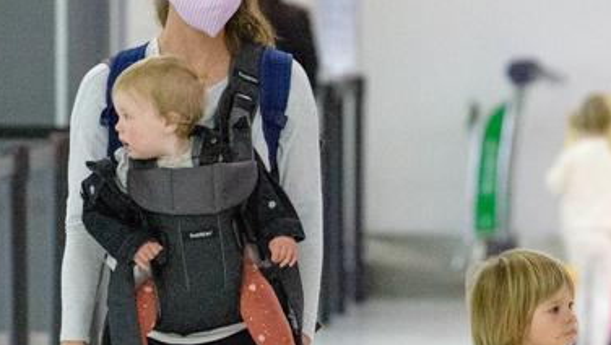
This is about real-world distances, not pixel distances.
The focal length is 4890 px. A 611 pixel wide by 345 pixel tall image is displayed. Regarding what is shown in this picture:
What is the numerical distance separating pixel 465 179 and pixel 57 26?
45.3 feet

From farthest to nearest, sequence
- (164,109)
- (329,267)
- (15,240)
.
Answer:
(329,267)
(15,240)
(164,109)

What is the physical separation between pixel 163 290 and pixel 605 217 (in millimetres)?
16320

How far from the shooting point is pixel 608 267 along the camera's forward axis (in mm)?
24285

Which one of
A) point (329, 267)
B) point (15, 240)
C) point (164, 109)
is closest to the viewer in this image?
point (164, 109)

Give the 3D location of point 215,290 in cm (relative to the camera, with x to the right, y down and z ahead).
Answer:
(-15, 19, 792)

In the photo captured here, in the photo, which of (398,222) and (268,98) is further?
(398,222)

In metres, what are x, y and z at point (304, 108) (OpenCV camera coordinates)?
(0.00, -0.11, 8.20)

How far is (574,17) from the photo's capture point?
108ft

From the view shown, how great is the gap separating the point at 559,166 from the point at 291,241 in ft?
54.6

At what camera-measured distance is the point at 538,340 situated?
8414mm

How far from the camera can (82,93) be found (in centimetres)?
830

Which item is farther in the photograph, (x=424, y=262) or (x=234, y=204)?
(x=424, y=262)

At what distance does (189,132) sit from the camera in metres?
7.97

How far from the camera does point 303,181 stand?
8242mm

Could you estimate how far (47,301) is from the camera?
59.8 feet

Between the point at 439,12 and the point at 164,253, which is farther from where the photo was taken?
the point at 439,12

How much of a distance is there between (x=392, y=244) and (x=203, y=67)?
81.8ft

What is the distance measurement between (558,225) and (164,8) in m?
24.4

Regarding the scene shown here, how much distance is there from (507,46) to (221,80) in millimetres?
24879

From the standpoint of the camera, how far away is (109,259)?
8264 mm

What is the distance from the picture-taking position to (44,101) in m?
19.9

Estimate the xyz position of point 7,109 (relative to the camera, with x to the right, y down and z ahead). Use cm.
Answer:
(-122, -26, 2006)
